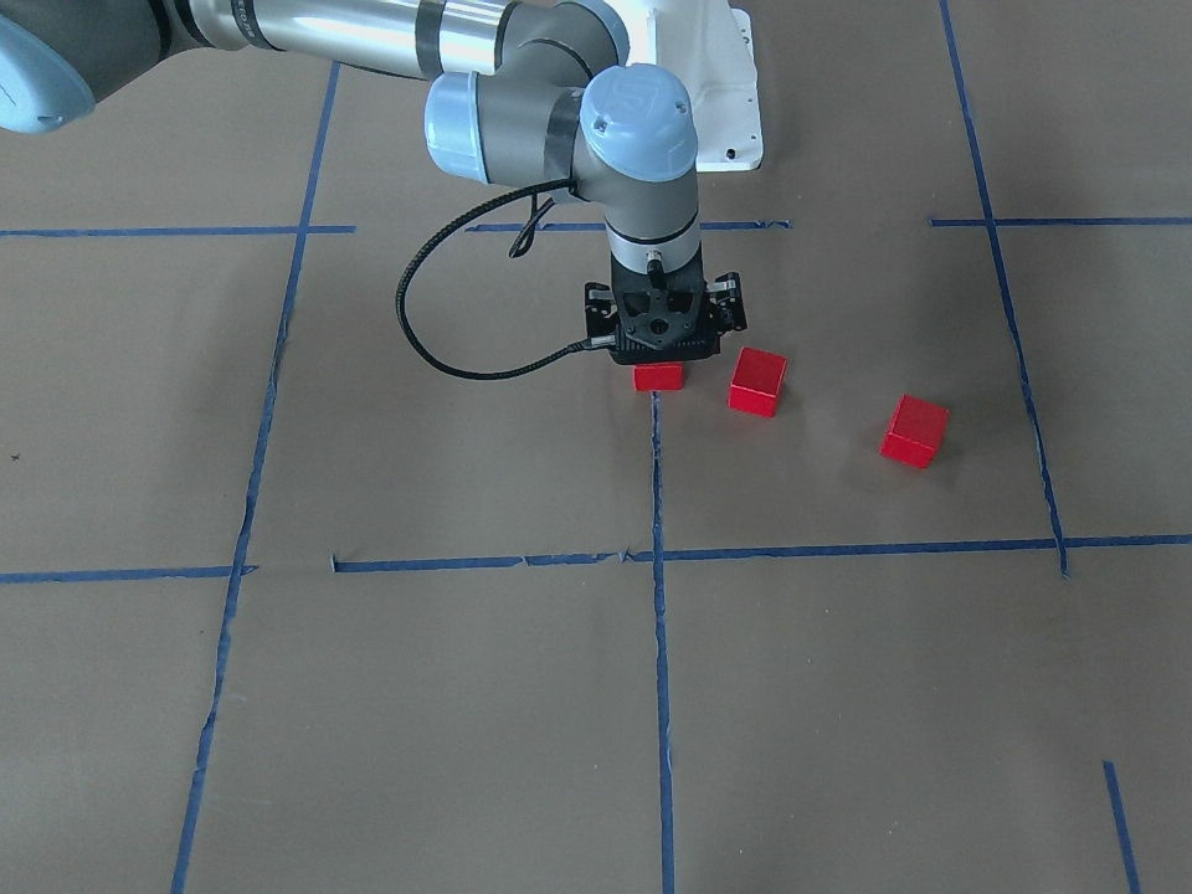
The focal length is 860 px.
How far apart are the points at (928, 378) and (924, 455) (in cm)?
11.0
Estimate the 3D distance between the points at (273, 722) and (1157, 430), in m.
0.916
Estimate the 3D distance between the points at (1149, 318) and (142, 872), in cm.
111.5
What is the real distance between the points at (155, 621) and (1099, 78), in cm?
125.1
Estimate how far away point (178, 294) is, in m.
0.930
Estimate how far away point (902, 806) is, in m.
0.751
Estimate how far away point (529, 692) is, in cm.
77.9
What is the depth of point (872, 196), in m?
1.023
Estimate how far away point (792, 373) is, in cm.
91.9
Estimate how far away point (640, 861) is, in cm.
72.5
